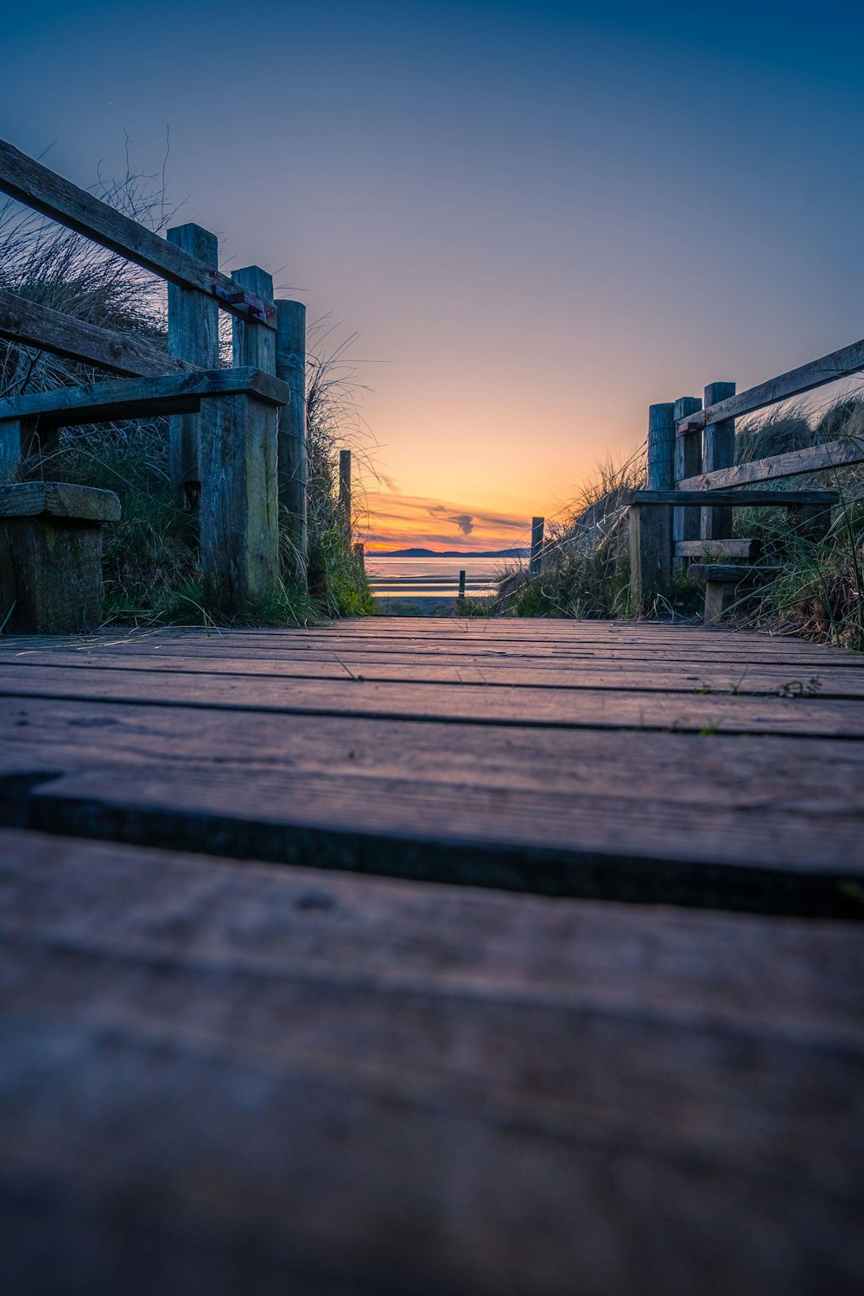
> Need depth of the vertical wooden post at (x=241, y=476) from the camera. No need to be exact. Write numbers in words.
Two hundred forty-four centimetres
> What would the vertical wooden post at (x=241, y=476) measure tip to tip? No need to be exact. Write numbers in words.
One hundred five centimetres
